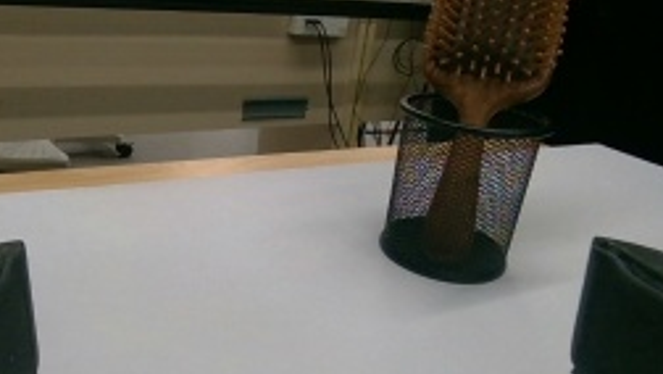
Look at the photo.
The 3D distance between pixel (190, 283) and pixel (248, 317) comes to 4.5cm.
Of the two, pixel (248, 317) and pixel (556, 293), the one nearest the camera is pixel (248, 317).
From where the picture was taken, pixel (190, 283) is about 31.8cm away.
